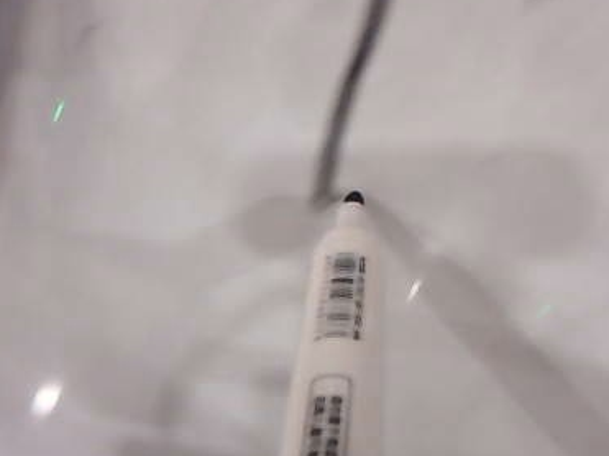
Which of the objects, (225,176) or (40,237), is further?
(40,237)

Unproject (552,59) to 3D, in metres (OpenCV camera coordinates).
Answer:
(0.049, -0.033, 0.143)

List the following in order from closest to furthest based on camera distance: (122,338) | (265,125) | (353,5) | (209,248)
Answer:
(353,5) < (265,125) < (209,248) < (122,338)

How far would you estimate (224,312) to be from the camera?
0.675 ft

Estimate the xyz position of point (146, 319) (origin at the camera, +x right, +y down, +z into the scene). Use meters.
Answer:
(-0.044, 0.026, 0.216)

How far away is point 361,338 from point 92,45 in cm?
9.9

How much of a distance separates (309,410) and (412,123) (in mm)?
74

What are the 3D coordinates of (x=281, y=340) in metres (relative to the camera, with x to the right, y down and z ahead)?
(-0.006, 0.031, 0.204)

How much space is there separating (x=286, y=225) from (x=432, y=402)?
63 millimetres

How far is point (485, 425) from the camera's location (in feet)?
0.640

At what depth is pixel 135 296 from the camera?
21.3cm

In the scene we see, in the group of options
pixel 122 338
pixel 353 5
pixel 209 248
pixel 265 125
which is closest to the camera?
pixel 353 5

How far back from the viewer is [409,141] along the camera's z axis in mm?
163

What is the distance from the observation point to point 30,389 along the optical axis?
248mm

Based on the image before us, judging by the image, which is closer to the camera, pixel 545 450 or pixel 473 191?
pixel 473 191

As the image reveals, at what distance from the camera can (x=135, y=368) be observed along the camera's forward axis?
22.8cm

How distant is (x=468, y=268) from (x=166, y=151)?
78mm

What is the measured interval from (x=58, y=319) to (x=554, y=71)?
0.517 ft

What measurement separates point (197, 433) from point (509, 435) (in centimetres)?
9.6

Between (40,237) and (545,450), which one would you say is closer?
(545,450)

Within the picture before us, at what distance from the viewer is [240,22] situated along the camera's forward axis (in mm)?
162

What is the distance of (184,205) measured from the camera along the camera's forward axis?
0.192 meters

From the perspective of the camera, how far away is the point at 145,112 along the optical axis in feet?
0.597
